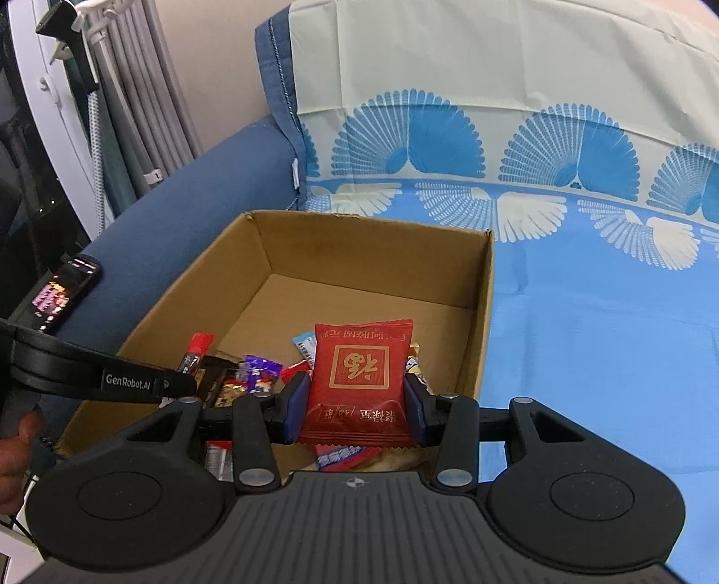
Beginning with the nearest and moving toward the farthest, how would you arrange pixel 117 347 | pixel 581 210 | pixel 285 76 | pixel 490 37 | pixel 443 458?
1. pixel 443 458
2. pixel 117 347
3. pixel 490 37
4. pixel 581 210
5. pixel 285 76

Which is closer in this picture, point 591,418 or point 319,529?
point 319,529

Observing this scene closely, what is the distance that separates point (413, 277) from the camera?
351 millimetres

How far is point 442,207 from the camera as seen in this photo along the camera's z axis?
53.3 centimetres

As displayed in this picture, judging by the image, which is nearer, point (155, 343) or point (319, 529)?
point (319, 529)

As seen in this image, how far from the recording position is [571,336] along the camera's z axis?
0.33 m

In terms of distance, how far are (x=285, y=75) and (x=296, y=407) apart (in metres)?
0.62

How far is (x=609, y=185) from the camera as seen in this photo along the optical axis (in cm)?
43.8

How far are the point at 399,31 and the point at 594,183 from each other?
0.42 meters

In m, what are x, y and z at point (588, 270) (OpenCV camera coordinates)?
(0.324, -0.043, 0.389)

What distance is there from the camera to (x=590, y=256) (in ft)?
1.33

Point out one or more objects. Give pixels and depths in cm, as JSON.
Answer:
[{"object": "cardboard box", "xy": [484, 314], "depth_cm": 22.4}, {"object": "red packet", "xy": [357, 382], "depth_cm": 13.3}]

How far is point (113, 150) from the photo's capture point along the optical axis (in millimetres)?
592

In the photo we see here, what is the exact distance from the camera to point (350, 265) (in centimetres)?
37.6

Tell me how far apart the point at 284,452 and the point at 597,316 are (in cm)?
38.5

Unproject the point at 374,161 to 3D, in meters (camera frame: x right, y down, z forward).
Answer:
(0.031, -0.248, 0.561)

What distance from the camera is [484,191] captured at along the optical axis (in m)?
0.53

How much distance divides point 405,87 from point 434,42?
9.7 cm
